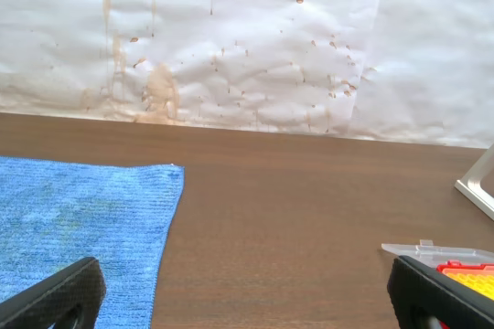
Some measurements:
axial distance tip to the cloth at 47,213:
201 millimetres
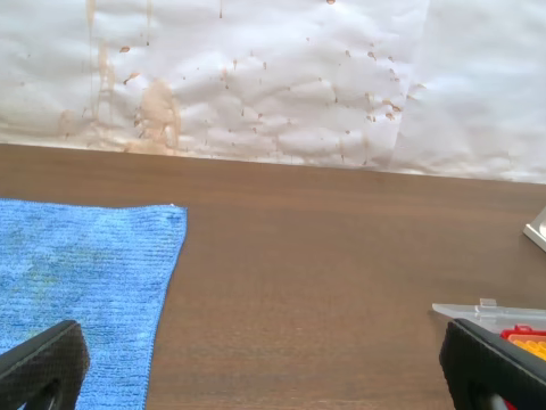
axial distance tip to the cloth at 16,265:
201 millimetres
